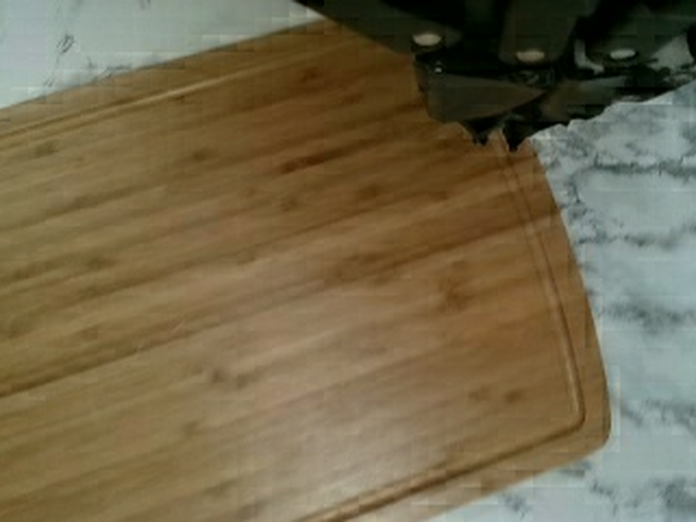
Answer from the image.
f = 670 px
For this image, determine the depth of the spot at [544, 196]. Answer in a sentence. Looking through the camera, the spot at [544, 196] is about 40.4 centimeters away.
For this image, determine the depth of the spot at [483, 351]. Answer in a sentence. Looking through the camera, the spot at [483, 351] is about 38.6 centimeters away.
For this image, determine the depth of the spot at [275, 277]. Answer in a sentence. Looking through the camera, the spot at [275, 277] is about 38.7 centimeters away.
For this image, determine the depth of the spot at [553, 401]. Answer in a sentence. Looking through the camera, the spot at [553, 401] is about 38.3 centimeters away.
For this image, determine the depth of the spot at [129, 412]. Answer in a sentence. Looking through the camera, the spot at [129, 412] is about 37.3 centimeters away.
